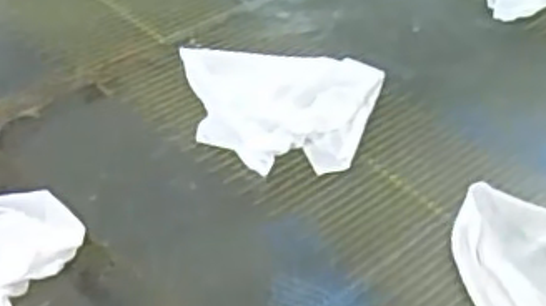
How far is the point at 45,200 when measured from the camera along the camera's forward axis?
33.67 inches

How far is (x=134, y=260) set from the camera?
2.673 ft

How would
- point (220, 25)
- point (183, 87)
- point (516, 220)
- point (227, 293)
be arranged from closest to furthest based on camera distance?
point (227, 293) → point (516, 220) → point (183, 87) → point (220, 25)

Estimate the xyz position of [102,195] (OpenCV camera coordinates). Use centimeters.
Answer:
(-15.9, 4.0, 87.4)

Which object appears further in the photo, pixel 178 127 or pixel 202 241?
pixel 178 127

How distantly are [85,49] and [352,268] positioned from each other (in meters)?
0.426

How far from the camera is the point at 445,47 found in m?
1.155

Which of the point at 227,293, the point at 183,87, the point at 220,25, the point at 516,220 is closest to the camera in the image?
the point at 227,293

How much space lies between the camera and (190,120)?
3.216 ft

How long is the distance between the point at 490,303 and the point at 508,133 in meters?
0.275

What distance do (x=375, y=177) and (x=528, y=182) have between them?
16.1cm

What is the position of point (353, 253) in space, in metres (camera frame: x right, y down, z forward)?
(0.073, 0.092, 0.862)

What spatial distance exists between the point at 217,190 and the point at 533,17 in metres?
0.541

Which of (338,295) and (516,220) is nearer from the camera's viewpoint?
(338,295)

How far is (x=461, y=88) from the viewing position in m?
1.097

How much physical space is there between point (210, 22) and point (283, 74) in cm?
15.0

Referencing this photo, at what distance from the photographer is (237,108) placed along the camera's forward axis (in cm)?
98.5

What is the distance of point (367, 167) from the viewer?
3.150 feet

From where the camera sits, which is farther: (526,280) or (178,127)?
(178,127)

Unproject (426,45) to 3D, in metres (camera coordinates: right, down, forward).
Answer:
(0.185, -0.129, 1.152)

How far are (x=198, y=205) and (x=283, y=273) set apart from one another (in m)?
0.109

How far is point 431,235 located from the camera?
35.12 inches

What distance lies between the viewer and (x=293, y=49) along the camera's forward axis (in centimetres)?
111.4
